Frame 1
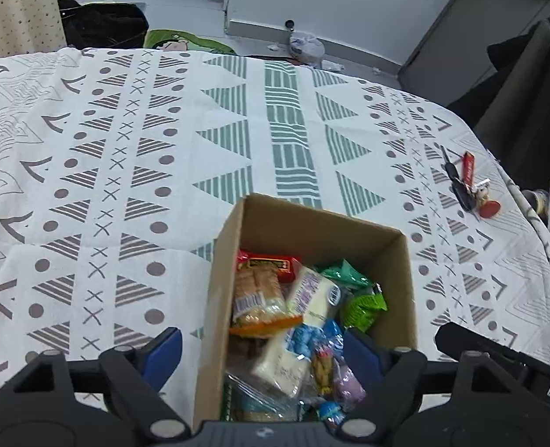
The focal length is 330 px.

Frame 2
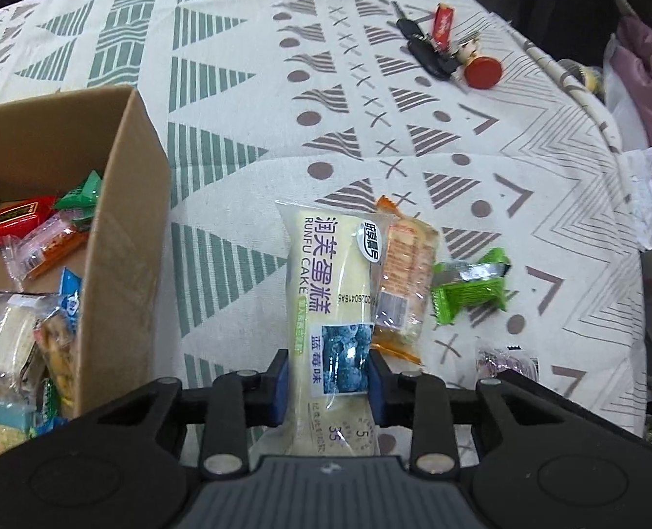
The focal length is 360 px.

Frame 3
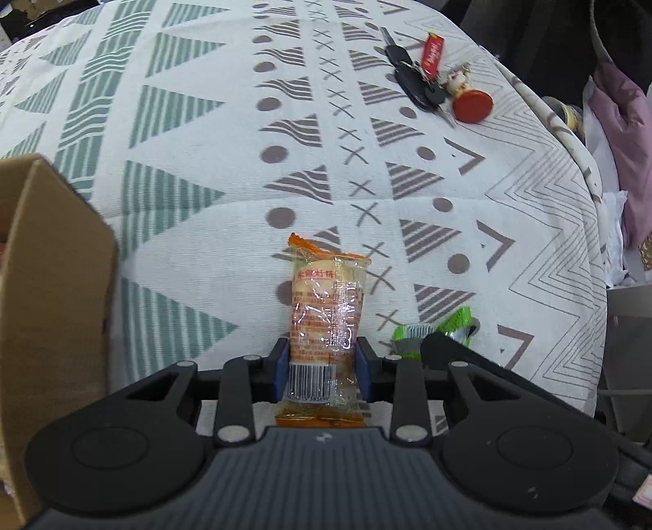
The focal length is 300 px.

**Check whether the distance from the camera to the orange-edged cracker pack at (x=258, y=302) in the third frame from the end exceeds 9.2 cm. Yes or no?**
yes

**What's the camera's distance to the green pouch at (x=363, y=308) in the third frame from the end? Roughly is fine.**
around 28 cm

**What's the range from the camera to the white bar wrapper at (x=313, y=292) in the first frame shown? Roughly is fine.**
around 27 cm

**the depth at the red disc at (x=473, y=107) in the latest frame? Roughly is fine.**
around 23 cm

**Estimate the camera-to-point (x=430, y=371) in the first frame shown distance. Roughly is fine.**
around 8 cm

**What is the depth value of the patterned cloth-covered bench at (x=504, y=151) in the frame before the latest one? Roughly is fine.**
around 30 cm

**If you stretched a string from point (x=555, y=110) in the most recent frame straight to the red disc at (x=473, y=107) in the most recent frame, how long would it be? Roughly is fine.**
around 21 cm

